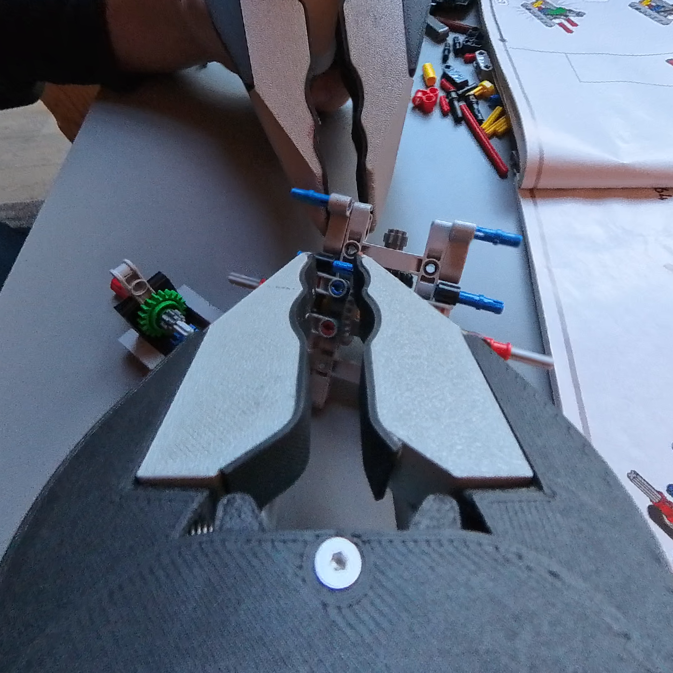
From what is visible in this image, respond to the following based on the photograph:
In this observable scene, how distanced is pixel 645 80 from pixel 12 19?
1.333ft

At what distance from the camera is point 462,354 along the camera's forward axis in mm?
90

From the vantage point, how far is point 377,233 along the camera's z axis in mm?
206

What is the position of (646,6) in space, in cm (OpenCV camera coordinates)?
(22.4, -23.9, 25.6)

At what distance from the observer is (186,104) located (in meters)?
0.270

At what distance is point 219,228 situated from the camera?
0.219 m

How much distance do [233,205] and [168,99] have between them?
128 millimetres

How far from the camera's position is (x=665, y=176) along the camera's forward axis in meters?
0.186

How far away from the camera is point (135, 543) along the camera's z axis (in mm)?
59

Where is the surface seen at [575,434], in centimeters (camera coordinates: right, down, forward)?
(4.4, 1.7, 7.4)

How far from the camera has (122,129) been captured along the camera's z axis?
0.870ft

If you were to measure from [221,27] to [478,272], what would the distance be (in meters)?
0.155

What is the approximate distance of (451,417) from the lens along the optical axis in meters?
0.076

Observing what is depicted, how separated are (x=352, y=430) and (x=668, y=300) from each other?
150mm

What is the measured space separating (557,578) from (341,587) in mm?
27

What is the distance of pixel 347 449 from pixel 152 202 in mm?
188

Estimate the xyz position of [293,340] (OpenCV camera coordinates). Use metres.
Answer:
(-0.011, 0.000, 0.095)

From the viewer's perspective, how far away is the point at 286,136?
148mm
